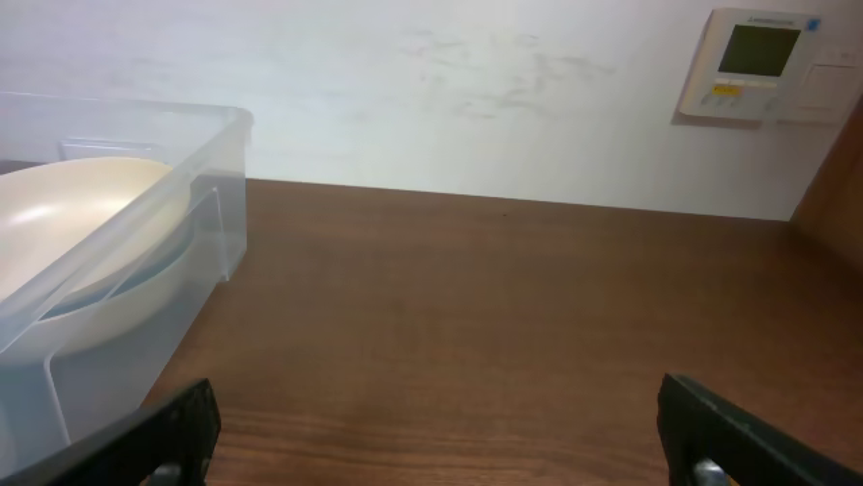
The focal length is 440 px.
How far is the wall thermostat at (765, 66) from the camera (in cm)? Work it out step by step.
True size ≈ 13.6 cm
Endpoints: (695, 60), (805, 70)
Size in pixels = √((805 - 695)² + (70 - 60)²) = 110 px
Distance = focal length × true size / size in pixels = 440 × 13.6 / 110 = 54.4 cm
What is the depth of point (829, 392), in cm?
34.4
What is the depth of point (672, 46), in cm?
52.5
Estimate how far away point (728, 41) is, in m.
0.513
